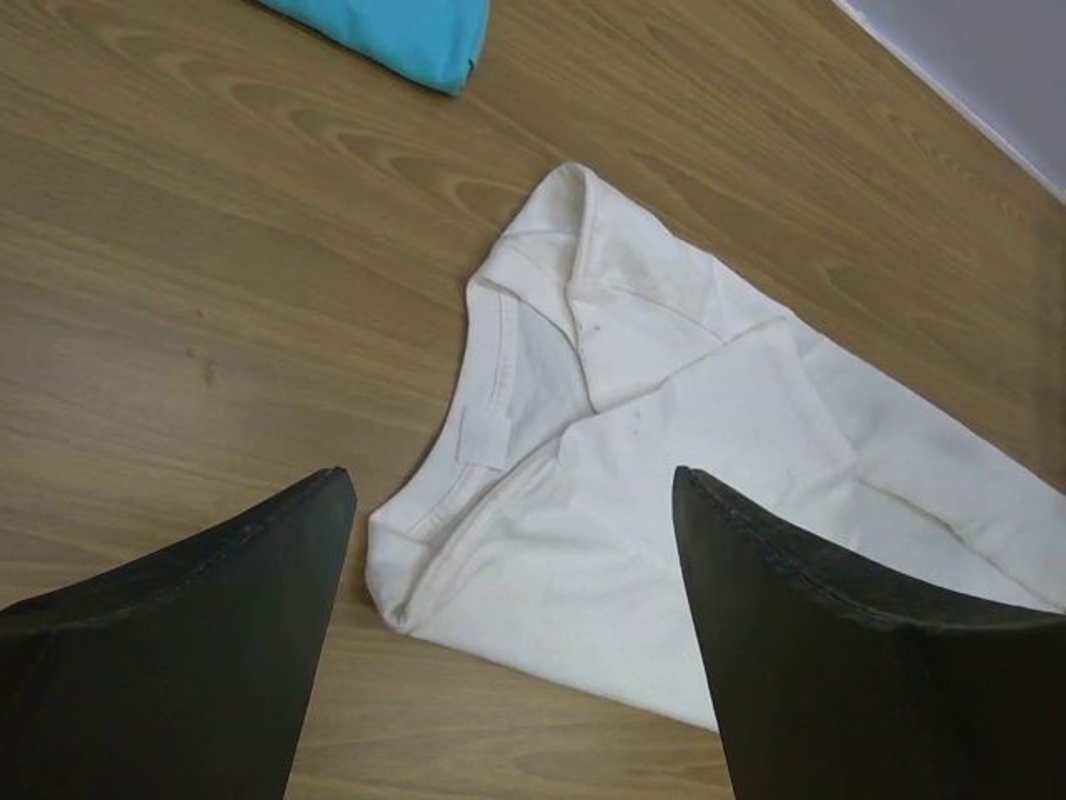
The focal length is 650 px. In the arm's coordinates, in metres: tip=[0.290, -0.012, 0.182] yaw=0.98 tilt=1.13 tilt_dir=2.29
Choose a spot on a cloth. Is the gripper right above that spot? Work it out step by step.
Cloth: pixel (627, 359)
Spot straight below the gripper: (345, 502)
Error right in the image: about 0.155 m
Error up in the image: about 0.083 m
Image right, in the arm's axes = (cos(yaw), sin(yaw)) = (cos(0.98), sin(0.98)) = (0.557, 0.830)
Image up, in the arm's axes = (-sin(yaw), cos(yaw)) = (-0.830, 0.557)
Move = error right * image right + error up * image up = 0.155 * (0.557, 0.830) + 0.083 * (-0.830, 0.557) = (0.017, 0.175) m
New position = tip + move = (0.290, -0.012) + (0.017, 0.175) = (0.307, 0.163) m
Length of the move = sqrt(0.017^2 + 0.175^2) = 0.176 m
Lined up (within 0.02 m)? 0.176 >= 0.02, so no
